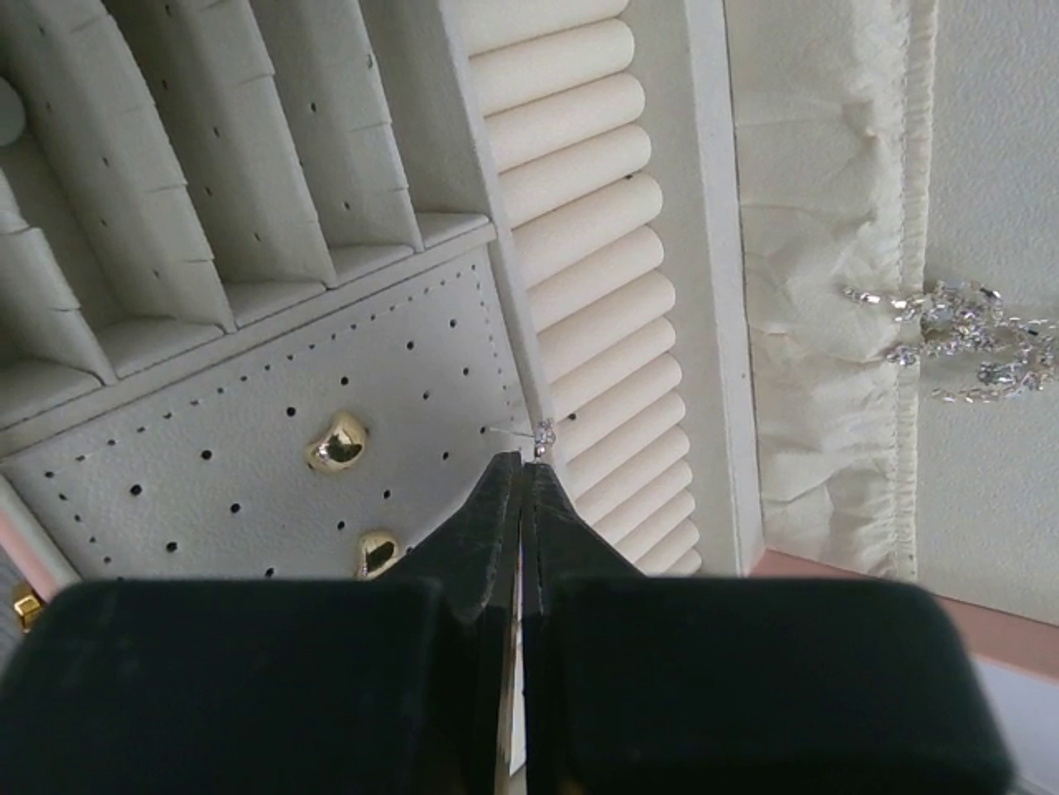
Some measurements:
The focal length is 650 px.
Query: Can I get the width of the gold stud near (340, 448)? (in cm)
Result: 1.2cm
